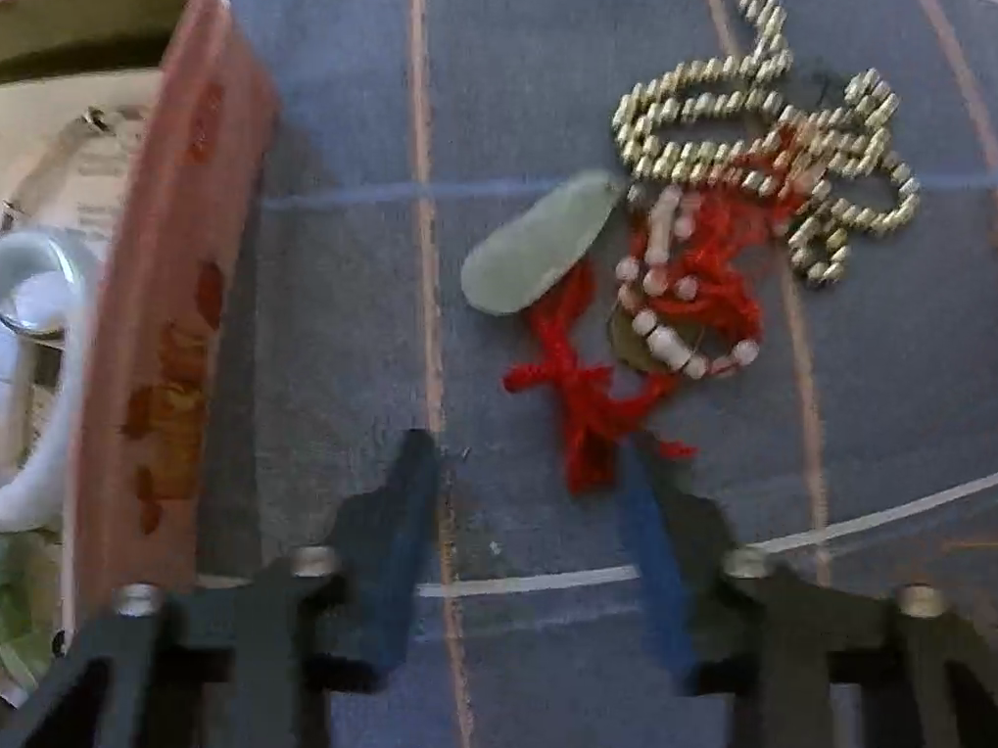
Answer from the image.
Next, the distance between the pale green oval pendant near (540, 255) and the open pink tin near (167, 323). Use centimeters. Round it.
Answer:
They're about 8 cm apart.
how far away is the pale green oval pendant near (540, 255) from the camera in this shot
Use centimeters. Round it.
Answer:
13 cm or so.
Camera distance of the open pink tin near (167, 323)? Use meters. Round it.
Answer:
I'd estimate 0.11 m.
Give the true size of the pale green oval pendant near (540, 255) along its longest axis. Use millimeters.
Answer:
About 47 mm.
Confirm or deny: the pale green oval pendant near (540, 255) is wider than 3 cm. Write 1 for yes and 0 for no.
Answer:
0
